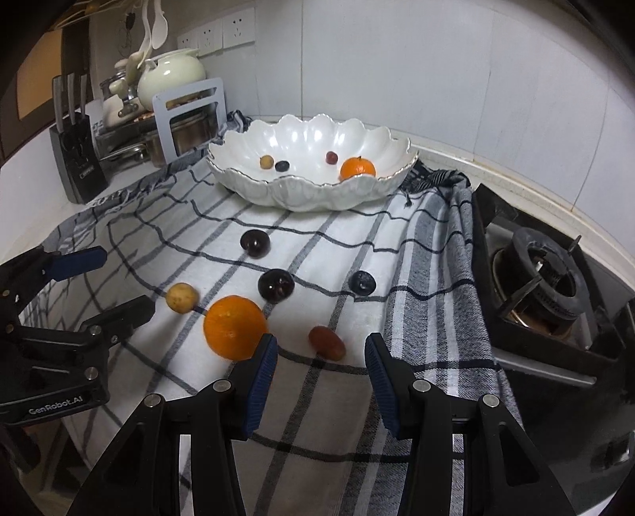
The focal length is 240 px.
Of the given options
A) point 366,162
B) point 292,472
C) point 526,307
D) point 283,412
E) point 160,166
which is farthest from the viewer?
point 160,166

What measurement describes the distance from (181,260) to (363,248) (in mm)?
185

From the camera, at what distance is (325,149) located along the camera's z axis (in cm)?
38.4

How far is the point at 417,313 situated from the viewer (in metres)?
0.18

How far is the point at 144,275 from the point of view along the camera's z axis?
207mm

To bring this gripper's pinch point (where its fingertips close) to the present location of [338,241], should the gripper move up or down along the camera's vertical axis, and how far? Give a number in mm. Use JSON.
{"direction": "up", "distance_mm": 67}

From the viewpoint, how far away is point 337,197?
8.94 inches

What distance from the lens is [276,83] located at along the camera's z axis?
378 millimetres

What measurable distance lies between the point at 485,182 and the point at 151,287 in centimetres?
51.6

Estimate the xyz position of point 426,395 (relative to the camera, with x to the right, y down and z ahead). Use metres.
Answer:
(0.035, 0.041, 0.070)

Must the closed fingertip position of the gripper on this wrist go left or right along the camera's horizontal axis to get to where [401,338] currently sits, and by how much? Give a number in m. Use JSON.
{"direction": "right", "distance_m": 0.053}

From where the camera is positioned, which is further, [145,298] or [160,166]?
[160,166]

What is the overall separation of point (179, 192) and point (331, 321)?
1.033 ft

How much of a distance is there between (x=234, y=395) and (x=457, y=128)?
461mm

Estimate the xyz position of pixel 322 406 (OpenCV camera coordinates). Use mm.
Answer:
(1, 85, 140)

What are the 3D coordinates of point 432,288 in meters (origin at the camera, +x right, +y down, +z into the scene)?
(0.095, 0.013, 0.194)

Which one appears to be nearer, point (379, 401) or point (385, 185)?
point (379, 401)

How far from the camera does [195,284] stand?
20.4 cm

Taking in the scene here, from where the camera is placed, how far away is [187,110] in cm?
33.9

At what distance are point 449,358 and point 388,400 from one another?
3.62 inches

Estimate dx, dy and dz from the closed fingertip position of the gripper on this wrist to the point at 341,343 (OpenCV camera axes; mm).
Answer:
(12, 11, 31)

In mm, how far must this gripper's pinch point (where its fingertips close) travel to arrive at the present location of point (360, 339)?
52

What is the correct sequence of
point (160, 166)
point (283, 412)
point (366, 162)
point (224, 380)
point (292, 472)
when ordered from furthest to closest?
point (160, 166) > point (366, 162) > point (283, 412) > point (292, 472) > point (224, 380)

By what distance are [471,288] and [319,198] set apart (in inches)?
6.12

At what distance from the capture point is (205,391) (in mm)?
69

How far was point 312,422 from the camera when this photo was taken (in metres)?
0.13
